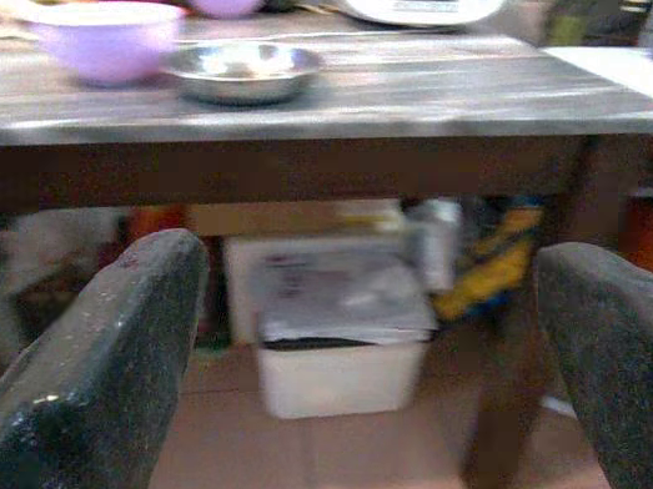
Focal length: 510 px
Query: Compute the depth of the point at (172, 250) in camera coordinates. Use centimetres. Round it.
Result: 9 cm
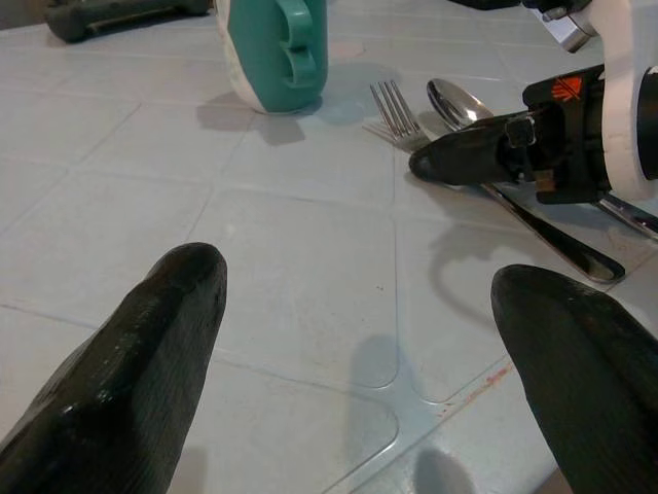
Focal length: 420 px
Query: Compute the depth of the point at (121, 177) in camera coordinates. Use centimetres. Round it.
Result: 26 cm
